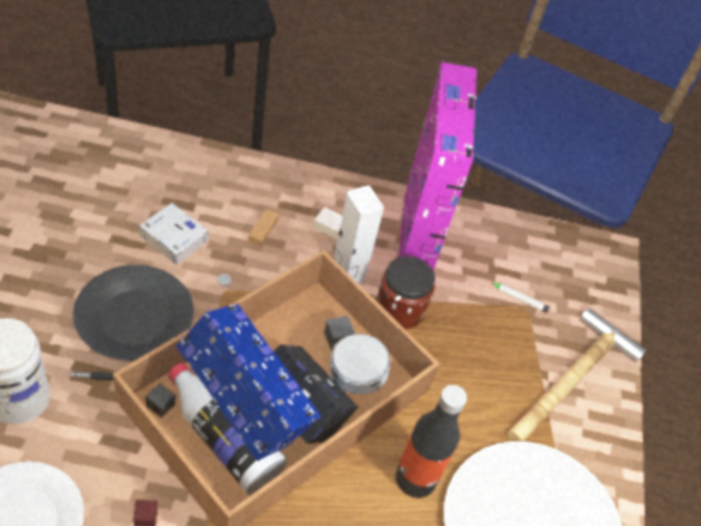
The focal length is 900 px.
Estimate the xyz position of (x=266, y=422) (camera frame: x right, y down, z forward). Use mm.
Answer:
(-107, 203, 1140)

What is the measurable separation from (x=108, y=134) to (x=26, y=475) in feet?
2.177

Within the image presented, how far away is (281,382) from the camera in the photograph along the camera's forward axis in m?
1.171

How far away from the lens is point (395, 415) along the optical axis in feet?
4.344

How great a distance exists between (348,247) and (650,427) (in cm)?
116.9

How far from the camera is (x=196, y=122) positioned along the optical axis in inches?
103.81

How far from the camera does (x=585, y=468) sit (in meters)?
1.292

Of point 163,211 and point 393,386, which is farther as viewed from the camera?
point 163,211

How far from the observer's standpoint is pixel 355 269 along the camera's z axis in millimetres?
1429

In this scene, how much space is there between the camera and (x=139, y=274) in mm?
1403

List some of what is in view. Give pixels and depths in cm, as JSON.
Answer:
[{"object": "can", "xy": [359, 364], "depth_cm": 126.8}, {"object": "bottle", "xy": [431, 446], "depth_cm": 113.7}, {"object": "box", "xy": [439, 165], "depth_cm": 127.2}, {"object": "jar", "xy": [9, 370], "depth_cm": 113.0}]

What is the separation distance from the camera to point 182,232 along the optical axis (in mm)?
1451

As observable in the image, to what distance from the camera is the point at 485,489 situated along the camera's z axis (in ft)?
4.146

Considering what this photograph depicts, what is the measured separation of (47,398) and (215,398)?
253 mm

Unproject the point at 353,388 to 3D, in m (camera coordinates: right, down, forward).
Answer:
(0.004, 0.176, 1.261)

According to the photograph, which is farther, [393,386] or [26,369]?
[393,386]

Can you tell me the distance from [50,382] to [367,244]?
1.674 feet
